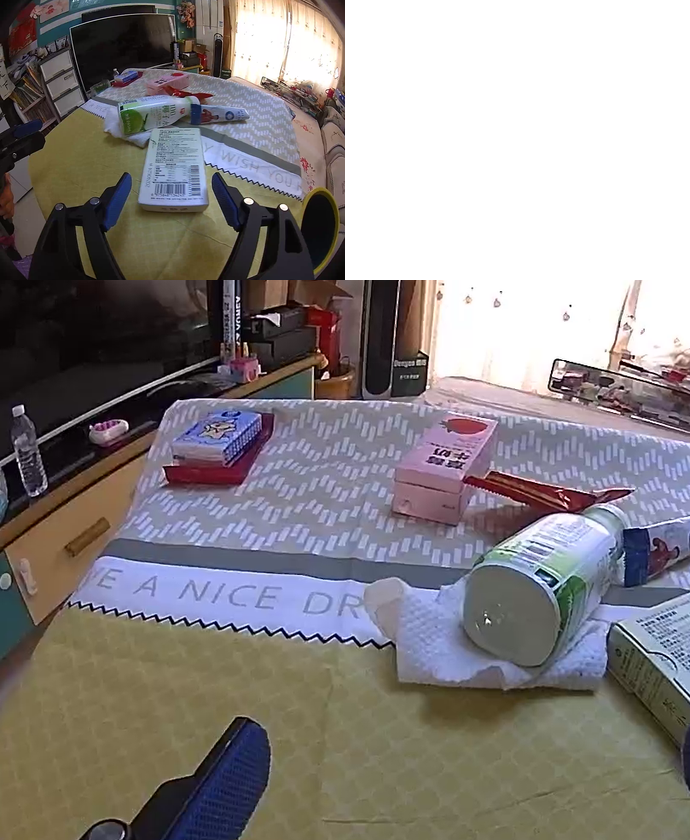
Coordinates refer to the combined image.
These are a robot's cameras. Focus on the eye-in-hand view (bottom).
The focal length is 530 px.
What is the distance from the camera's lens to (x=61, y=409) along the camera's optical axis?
4.662 feet

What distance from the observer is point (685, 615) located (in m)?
0.238

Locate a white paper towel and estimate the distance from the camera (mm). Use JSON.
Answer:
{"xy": [468, 654], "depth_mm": 239}

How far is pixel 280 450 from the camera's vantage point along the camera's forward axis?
466 millimetres

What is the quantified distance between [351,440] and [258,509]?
0.426ft

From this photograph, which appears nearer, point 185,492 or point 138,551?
point 138,551

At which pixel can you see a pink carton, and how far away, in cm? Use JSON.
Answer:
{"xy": [445, 465], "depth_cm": 35.8}

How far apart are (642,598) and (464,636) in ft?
0.455

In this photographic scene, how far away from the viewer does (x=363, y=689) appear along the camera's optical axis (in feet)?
0.815

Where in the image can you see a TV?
(39,311)

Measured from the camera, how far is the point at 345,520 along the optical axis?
37.2cm

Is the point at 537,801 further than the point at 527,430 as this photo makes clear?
No

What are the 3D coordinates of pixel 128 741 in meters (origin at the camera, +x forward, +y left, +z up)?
(0.225, 0.107, -0.082)

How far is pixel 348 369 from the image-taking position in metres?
2.440

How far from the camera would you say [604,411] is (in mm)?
2230

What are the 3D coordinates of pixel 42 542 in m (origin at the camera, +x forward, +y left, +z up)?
(1.187, 0.784, 0.051)

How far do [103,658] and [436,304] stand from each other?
112.29 inches

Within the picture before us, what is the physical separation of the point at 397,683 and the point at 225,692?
0.085 meters

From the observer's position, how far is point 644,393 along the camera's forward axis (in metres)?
2.184

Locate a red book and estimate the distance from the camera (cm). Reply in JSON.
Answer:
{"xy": [216, 474], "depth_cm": 41.3}

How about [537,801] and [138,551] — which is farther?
[138,551]
